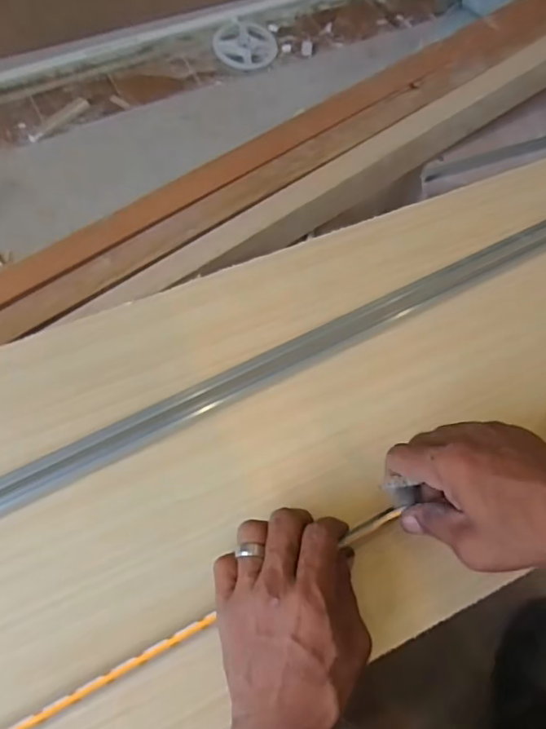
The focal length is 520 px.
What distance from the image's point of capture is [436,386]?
1.452 ft

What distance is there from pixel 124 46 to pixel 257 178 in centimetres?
63.9

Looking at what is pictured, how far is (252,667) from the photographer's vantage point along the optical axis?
0.313 m

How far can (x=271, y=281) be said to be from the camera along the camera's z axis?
48.1 centimetres

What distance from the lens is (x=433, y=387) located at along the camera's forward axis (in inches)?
17.40

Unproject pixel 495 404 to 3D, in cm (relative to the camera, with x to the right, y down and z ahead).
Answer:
(19.1, 3.4, 44.2)

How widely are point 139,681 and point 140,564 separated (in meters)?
0.073

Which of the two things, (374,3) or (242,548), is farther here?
(374,3)

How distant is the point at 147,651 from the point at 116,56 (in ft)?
3.302

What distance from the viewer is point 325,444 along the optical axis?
420 mm

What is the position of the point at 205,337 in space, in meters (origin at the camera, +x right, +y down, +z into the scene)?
(-0.060, -0.023, 0.457)

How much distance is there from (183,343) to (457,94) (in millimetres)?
425

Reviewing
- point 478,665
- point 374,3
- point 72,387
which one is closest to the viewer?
point 72,387

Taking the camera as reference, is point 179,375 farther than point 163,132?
No

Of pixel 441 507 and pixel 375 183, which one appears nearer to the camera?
pixel 441 507

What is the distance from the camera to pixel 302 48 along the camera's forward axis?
1011mm

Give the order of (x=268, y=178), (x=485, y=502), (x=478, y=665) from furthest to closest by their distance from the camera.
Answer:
(x=478, y=665) > (x=268, y=178) > (x=485, y=502)

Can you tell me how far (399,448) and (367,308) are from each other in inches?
6.67

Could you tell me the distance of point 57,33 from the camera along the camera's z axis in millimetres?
958

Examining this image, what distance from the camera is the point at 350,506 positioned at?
0.391 m

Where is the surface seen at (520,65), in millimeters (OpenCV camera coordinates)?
(282, -341, 589)

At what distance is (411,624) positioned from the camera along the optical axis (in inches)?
14.49

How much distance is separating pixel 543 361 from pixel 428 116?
30.7 cm
